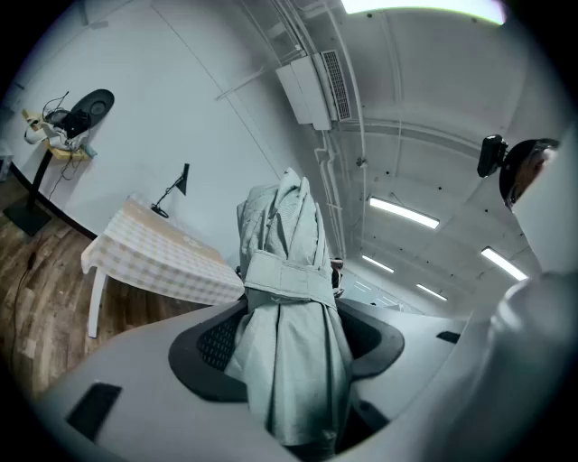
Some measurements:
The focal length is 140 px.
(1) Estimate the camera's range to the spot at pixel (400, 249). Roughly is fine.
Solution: 376 centimeters
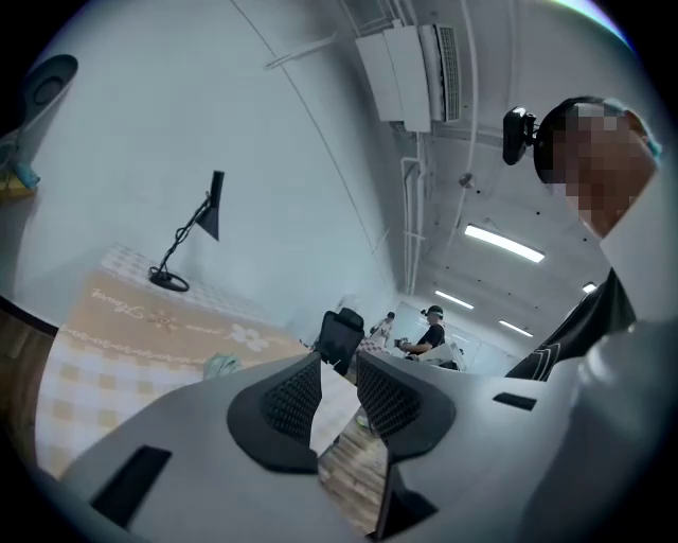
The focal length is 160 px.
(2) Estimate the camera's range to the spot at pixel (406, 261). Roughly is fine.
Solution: 351 centimeters
